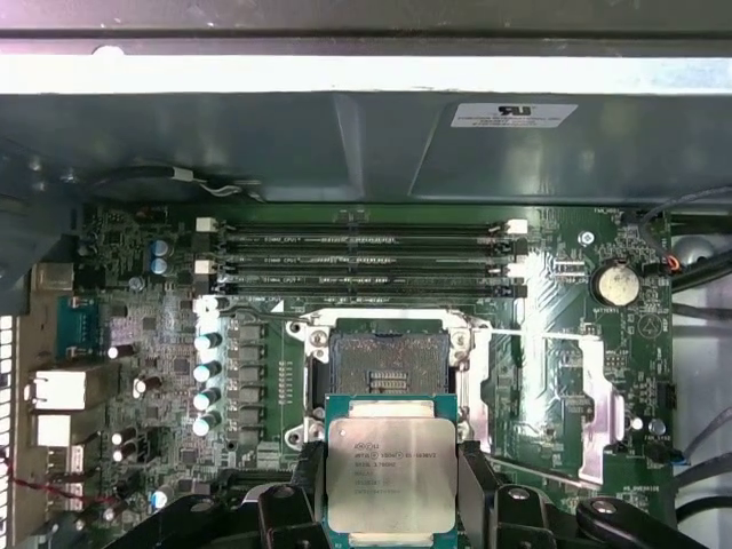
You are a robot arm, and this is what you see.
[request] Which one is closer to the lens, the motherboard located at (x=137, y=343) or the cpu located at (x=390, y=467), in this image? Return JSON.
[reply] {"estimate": "cpu"}
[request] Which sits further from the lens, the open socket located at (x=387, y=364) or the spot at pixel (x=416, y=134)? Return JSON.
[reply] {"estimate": "open socket located at (x=387, y=364)"}
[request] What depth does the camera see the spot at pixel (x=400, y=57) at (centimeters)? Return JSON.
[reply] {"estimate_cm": 8}
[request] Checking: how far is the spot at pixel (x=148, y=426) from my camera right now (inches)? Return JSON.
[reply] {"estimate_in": 9}
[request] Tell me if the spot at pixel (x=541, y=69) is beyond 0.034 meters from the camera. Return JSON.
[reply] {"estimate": true}
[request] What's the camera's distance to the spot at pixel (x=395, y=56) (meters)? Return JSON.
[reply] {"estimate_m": 0.08}
